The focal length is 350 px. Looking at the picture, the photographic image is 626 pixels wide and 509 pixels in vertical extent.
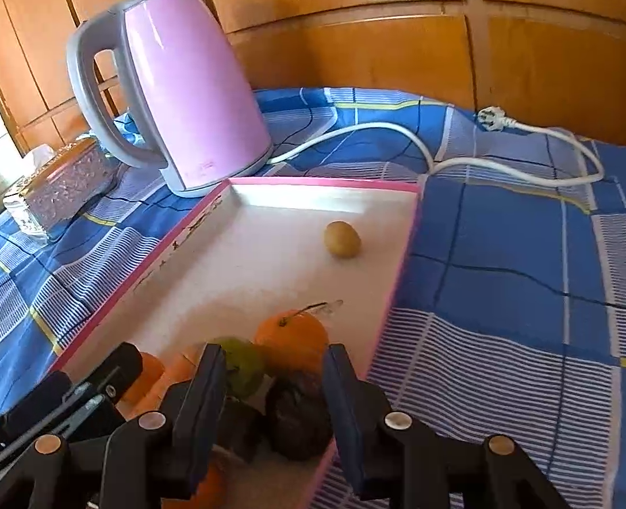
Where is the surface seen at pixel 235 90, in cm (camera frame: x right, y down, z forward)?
(-8.1, -17.9, 34.8)

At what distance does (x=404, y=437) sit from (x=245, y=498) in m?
0.113

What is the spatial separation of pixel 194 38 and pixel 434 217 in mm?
288

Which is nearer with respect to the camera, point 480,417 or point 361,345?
point 480,417

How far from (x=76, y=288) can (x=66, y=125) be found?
82.1 centimetres

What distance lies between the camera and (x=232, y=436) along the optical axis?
0.139 m

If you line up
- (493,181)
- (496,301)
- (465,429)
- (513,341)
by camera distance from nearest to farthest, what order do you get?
(465,429)
(513,341)
(496,301)
(493,181)

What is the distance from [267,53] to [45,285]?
0.446 metres

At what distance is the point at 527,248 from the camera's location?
0.768ft

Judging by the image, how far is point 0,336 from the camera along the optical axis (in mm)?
274

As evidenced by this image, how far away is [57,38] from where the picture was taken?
1.923 feet

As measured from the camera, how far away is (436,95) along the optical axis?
0.419 m

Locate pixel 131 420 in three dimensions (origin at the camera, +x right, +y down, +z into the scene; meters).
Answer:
(-0.042, 0.040, 0.070)

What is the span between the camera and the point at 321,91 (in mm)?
460

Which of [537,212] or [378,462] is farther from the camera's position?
[537,212]

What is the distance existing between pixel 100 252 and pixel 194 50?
25.2 cm

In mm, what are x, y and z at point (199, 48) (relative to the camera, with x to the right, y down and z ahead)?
(-110, -213, 304)

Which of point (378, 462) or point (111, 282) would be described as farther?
point (111, 282)

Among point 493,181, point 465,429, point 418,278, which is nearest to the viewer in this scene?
point 465,429

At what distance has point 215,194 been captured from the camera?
325 millimetres

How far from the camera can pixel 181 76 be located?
308 mm

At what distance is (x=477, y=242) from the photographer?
0.816 feet

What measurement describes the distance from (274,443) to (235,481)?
3.2 centimetres
